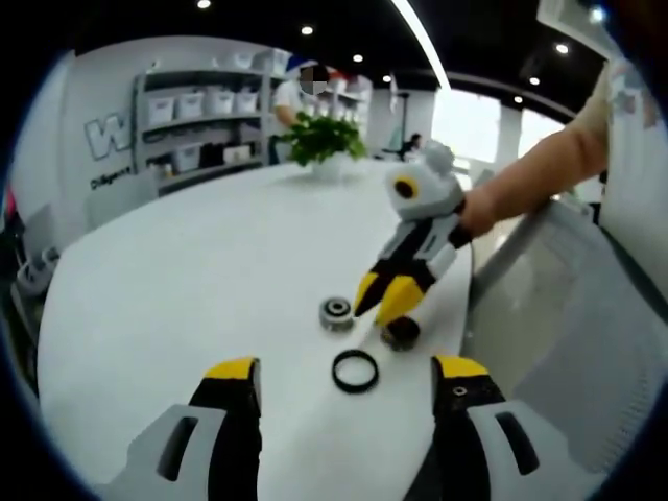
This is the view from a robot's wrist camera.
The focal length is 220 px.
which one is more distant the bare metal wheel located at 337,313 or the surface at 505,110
the surface at 505,110

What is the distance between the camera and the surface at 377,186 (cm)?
around 85.7 centimetres

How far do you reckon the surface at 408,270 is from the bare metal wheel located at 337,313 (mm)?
around 93 millimetres

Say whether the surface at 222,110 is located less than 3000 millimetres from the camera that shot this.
yes

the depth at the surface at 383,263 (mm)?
around 234 millimetres

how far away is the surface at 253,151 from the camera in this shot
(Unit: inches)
around 94.6 inches

